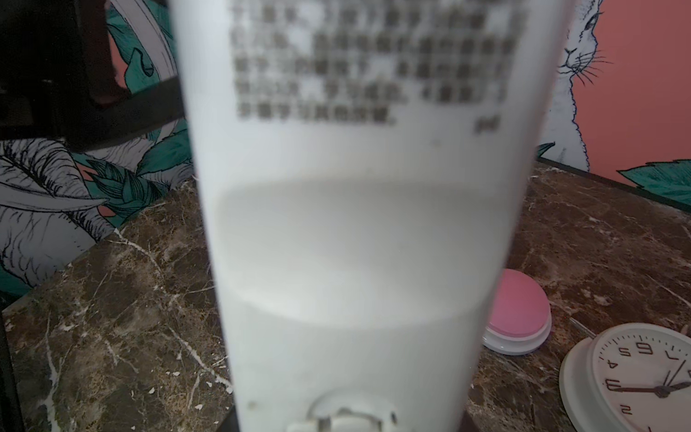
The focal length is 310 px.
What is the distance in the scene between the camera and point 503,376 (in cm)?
30.4

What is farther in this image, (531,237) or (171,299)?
(171,299)

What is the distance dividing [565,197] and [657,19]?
0.20m

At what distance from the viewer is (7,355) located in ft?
1.40

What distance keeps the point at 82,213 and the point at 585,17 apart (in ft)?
2.70

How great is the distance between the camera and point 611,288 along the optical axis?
0.34 metres

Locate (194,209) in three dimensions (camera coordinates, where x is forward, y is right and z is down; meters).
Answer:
(0.557, -0.272, -0.009)

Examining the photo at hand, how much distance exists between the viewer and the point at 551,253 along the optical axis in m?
0.38

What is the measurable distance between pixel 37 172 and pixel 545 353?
2.474 feet

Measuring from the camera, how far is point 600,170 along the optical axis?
46.3 cm

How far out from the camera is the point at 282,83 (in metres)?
0.04

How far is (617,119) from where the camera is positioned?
16.53 inches

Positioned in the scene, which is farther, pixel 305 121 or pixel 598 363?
pixel 598 363

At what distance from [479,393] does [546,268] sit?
16.5cm

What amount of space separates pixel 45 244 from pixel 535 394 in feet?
2.51

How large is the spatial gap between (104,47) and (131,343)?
0.43 meters

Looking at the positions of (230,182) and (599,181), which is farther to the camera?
(599,181)

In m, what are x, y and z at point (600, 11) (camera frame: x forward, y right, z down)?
(0.376, 0.297, -0.222)

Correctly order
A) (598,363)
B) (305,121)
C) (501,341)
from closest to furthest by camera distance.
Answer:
(305,121) → (598,363) → (501,341)

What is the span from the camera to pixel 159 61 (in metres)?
0.57

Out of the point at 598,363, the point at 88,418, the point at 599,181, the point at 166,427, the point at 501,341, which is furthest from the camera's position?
the point at 599,181

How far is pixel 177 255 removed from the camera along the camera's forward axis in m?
0.49

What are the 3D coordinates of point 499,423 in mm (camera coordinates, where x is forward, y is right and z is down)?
(82, 42, 53)
